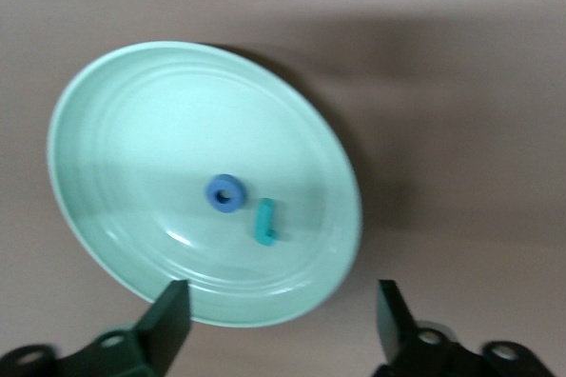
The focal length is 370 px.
From the fingertips, the distance to the green plate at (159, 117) comes to 131 millimeters.
